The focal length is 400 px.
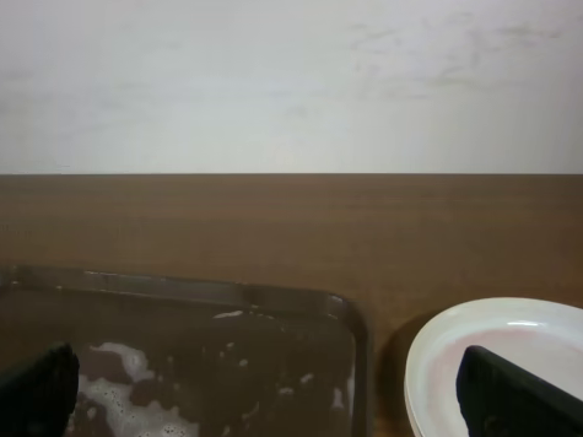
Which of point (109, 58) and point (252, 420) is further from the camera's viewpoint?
point (109, 58)

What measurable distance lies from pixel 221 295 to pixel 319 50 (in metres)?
0.363

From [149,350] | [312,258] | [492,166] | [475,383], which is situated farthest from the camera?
[492,166]

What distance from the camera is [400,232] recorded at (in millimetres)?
472

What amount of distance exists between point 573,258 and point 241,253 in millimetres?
342

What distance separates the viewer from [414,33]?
52.7 centimetres

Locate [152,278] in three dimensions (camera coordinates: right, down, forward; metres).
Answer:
(-0.138, 0.059, 0.387)

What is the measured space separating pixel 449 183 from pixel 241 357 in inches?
16.23

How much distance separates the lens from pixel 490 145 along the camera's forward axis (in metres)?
0.589

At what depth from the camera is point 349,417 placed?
0.873 feet

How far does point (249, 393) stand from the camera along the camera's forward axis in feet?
0.928

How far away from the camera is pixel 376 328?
0.339 m

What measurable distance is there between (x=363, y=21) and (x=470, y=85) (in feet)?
0.553

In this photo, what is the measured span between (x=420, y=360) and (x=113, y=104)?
22.36 inches

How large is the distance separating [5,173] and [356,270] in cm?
67.4

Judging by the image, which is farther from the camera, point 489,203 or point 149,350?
point 489,203

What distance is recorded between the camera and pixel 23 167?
68.7 centimetres

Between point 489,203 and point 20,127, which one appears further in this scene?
point 20,127

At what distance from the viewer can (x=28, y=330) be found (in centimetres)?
34.4

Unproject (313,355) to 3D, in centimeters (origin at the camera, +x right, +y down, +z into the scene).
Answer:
(1.7, 10.7, 31.2)

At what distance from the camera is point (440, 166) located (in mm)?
612

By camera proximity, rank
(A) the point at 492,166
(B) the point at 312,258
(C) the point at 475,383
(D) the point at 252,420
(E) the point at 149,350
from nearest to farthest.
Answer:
1. (C) the point at 475,383
2. (D) the point at 252,420
3. (E) the point at 149,350
4. (B) the point at 312,258
5. (A) the point at 492,166

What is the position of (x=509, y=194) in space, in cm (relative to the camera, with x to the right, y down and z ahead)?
(28.9, -3.2, 54.5)
